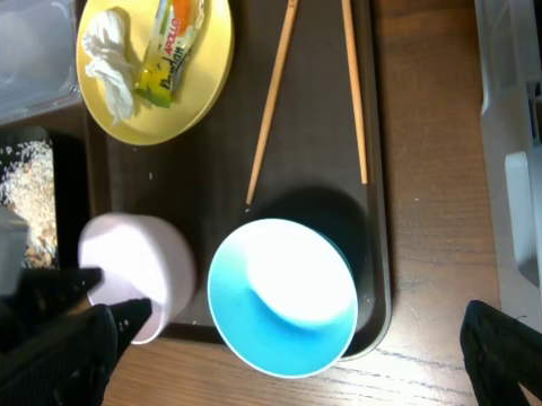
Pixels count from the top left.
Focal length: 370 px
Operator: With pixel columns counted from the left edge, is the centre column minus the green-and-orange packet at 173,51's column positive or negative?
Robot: positive
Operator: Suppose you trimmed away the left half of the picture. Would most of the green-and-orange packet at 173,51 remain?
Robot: no
